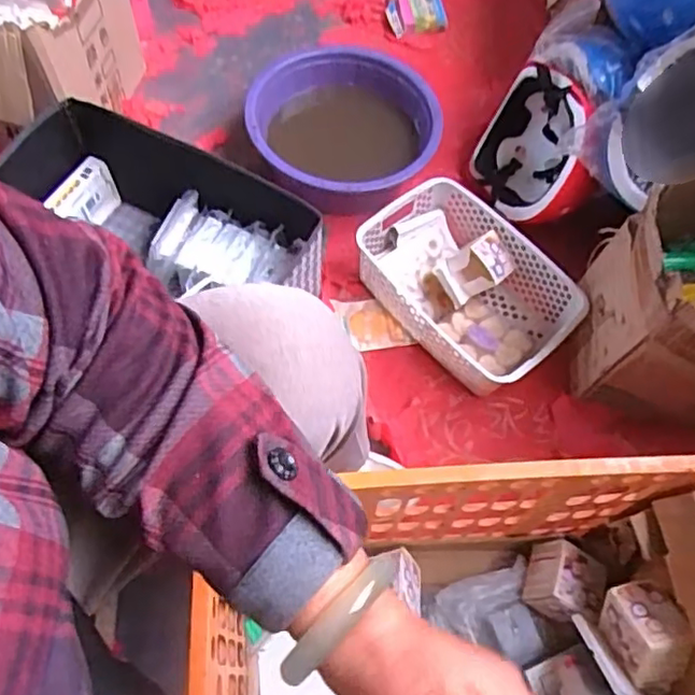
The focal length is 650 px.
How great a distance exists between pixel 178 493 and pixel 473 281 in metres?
0.69

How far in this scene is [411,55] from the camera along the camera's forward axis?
1221mm

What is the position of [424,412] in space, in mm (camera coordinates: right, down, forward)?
(103, 88, 881)

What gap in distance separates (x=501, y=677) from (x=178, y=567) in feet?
1.89

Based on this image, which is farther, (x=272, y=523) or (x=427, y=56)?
(x=427, y=56)

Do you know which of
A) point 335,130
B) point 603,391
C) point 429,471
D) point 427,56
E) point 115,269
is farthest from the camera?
point 427,56

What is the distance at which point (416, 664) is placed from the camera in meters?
0.27

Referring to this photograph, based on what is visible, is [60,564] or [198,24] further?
[198,24]

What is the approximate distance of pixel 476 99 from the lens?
1.15 meters

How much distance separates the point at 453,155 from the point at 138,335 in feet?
2.91

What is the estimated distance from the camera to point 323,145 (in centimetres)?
112.6

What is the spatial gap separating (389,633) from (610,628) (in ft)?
1.50

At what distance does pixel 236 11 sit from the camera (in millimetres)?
1285

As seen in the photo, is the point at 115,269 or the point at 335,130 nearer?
the point at 115,269

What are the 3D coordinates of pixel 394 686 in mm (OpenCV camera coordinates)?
(19, 141, 271)

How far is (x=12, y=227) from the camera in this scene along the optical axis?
0.27m

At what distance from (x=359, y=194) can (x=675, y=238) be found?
1.388ft

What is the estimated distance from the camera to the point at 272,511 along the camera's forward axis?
305 mm

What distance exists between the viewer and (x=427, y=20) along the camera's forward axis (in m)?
1.25

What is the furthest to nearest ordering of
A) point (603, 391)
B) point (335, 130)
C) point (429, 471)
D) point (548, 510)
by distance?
point (335, 130) > point (603, 391) > point (548, 510) > point (429, 471)

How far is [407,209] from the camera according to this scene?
0.96 metres

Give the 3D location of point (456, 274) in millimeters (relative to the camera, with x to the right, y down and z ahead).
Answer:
(155, -103, 931)

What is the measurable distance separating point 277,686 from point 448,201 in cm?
69.0
